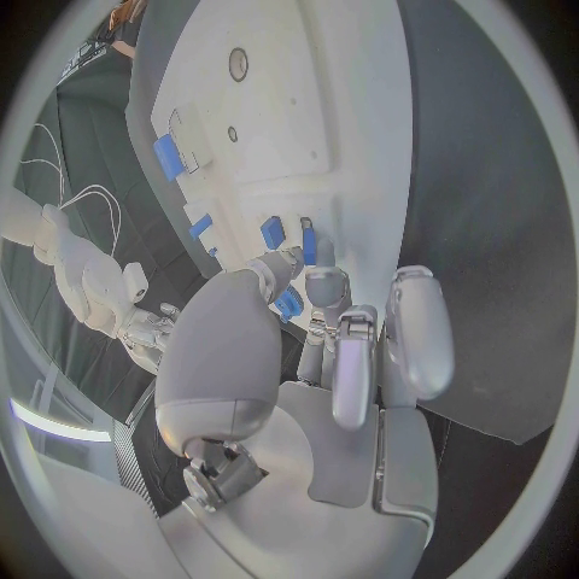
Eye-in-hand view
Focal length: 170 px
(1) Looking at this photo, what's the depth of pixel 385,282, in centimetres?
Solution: 13.0 centimetres
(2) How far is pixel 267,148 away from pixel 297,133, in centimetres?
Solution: 3.1 centimetres
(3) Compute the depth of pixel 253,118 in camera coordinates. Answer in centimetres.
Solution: 9.7 centimetres
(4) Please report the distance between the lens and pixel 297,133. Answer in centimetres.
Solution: 8.9 centimetres
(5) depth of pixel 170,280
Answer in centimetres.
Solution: 100.0 centimetres
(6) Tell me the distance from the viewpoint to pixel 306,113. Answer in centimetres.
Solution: 7.8 centimetres
